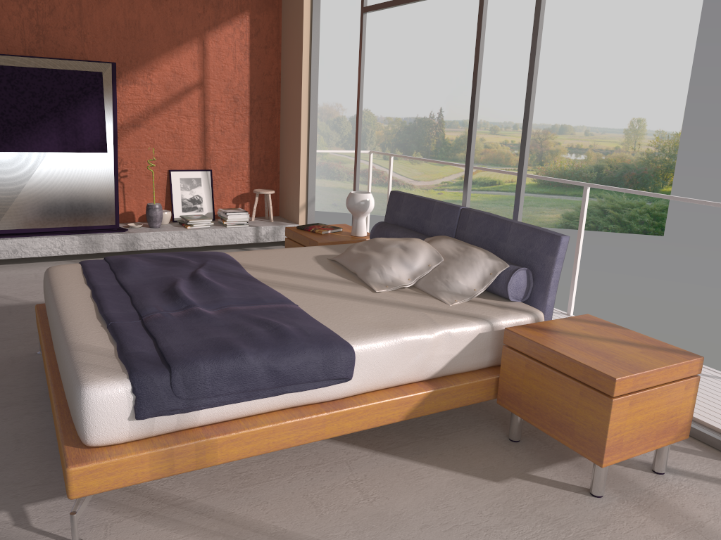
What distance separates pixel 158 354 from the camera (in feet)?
7.83

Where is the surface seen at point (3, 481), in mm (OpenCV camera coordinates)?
(-1442, 856, 2525)

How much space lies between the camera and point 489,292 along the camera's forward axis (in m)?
3.47

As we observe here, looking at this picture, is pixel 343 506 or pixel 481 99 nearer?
pixel 343 506

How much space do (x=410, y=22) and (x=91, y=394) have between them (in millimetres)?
22160

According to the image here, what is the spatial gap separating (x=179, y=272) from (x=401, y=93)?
2050 centimetres

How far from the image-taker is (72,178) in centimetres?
578

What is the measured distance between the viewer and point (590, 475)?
2.76 m

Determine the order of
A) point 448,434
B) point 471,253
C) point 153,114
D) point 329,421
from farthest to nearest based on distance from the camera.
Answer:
point 153,114
point 471,253
point 448,434
point 329,421

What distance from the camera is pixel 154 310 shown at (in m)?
2.80

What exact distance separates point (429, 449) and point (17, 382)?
2246 mm

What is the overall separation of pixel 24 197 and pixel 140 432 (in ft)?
13.8

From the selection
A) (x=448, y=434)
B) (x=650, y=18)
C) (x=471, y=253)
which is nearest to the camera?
(x=448, y=434)

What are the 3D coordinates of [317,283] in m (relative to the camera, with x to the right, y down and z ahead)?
(-0.24, 0.07, 3.51)

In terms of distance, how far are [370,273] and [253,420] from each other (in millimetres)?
1299

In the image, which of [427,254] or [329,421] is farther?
[427,254]

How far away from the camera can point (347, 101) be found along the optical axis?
23.2m

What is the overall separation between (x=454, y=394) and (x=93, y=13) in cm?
523

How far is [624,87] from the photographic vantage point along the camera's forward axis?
21.4m

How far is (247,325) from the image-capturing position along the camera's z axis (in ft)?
8.72

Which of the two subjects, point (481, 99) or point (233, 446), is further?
point (481, 99)

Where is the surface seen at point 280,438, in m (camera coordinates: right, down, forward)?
(-0.32, 0.67, 2.49)

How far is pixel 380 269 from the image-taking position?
353 centimetres
